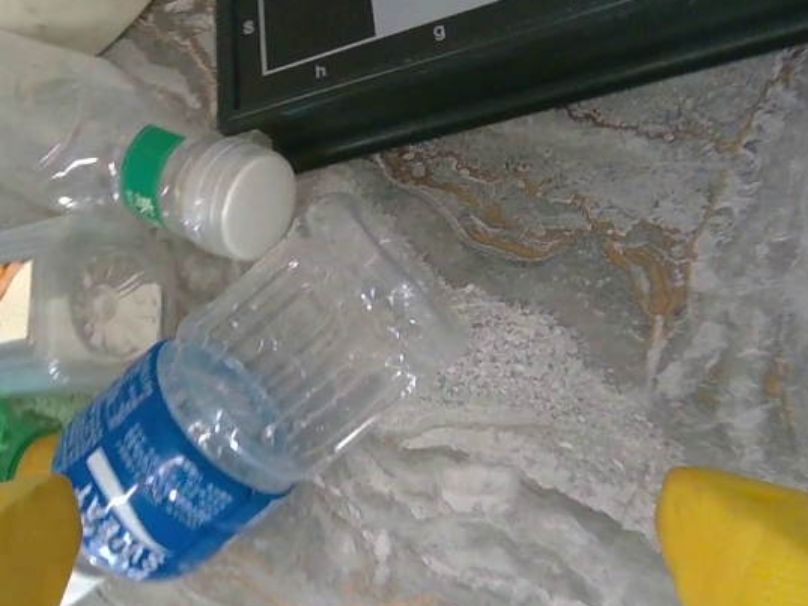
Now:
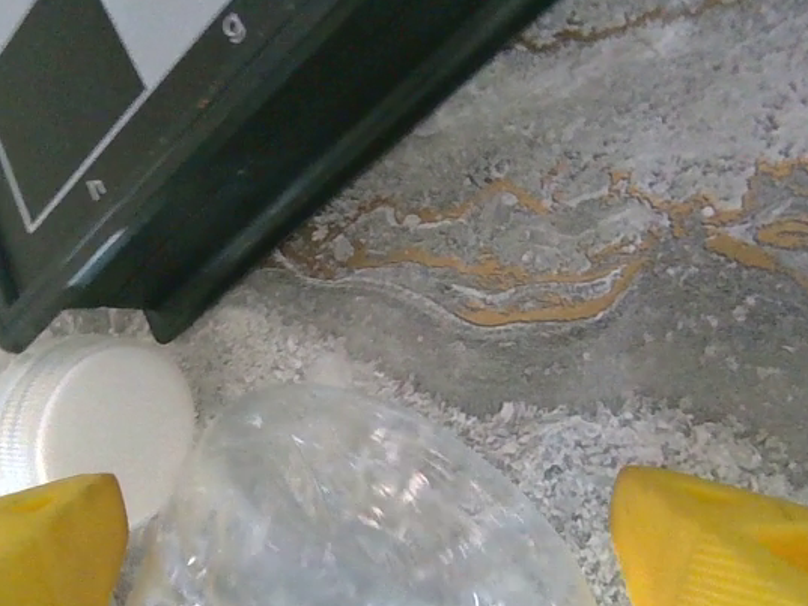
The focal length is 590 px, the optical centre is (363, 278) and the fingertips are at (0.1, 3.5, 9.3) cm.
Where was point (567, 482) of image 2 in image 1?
[483, 333]
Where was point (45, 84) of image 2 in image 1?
out of view
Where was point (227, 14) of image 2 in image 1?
[439, 24]
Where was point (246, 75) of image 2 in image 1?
[438, 60]
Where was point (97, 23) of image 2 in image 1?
out of view
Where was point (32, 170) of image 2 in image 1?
[279, 42]
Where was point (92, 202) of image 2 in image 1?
[314, 77]
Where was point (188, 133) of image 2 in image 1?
[392, 71]
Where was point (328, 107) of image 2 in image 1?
[458, 93]
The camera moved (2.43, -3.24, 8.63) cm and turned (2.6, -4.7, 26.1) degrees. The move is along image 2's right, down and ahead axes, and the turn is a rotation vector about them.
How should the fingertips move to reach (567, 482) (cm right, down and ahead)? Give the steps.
In image 1: (483, 333)
Lens distortion: small
With the camera's turn undone = (483, 333) rotated by (-2.6, 4.7, -26.1) degrees = (552, 290)
Parallax in y = 290 - 482 = -192 px
Pixels from centre = 290 - 278 = 12 px
Depth = (focal length · move down - pixels from centre · move ahead) / parallax = (590 · (-3.24) - 12 · 8.63) / (-192) = (-1911.6 - 103.56) / (-192) = -2015.16 / (-192) = 10.5 cm
Right of the camera = (x - centre x) · depth / focal length = (567 - 363) · 10.5 / 590 = 3.6 cm
Down from the camera = (y - centre y) · depth / focal length = (482 - 278) · 10.5 / 590 = 3.6 cm
From the fingertips = (right, down, depth) - fingertips = (3.6, 3.6, 10.5) - (0.1, 3.5, 9.3) = (3.5, 0.1, 1.2) cm
Is that point where the fingertips would close? maybe
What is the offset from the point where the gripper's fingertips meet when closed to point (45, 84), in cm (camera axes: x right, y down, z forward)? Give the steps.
In image 1: out of view, so can't triangulate
Depth ≈ 11.7 cm
Right of the camera = (x - centre x) · depth / focal length = (45 - 363) · 11.7 / 590 = -6.3 cm
Down from the camera = (y - centre y) · depth / focal length = (84 - 278) · 11.7 / 590 = -3.8 cm
From the fingertips = (right, down, depth) - fingertips = (-6.3, -3.8, 11.7) - (0.1, 3.5, 9.3) = (-6.4, -7.3, 2.4) cm
Is that point where the fingertips would close? no
